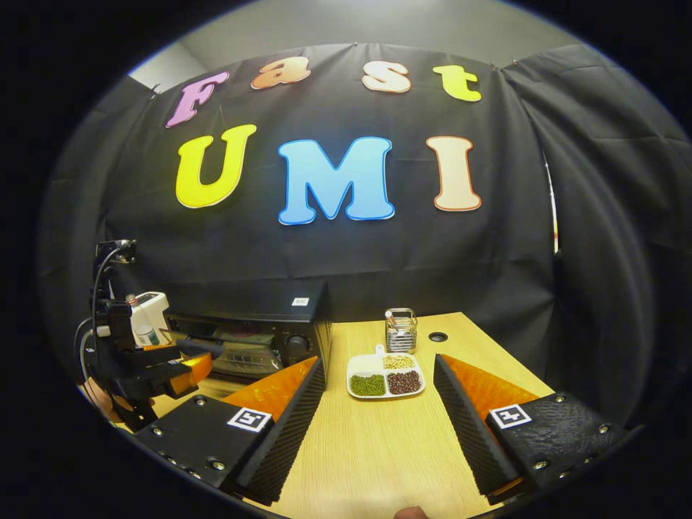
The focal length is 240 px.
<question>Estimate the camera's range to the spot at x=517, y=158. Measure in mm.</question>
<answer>602</answer>
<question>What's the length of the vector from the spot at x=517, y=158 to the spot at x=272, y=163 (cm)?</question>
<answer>86.2</answer>
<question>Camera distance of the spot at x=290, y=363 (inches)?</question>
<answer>14.5</answer>
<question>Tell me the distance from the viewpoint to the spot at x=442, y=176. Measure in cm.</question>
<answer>63.2</answer>
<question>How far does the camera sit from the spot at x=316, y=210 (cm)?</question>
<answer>65.2</answer>
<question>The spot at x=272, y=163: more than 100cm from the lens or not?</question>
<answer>no</answer>
